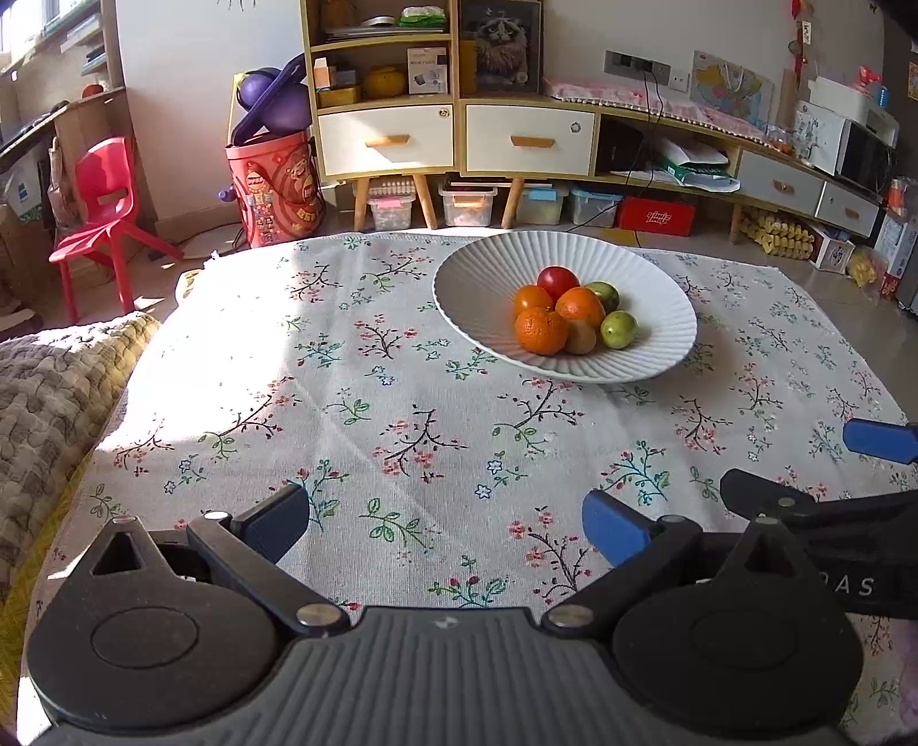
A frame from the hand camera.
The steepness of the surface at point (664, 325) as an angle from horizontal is 31 degrees.
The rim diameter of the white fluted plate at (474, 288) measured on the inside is 193mm.
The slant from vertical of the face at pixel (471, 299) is 66 degrees.
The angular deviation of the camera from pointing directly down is 47 degrees.
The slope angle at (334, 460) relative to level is 0 degrees.
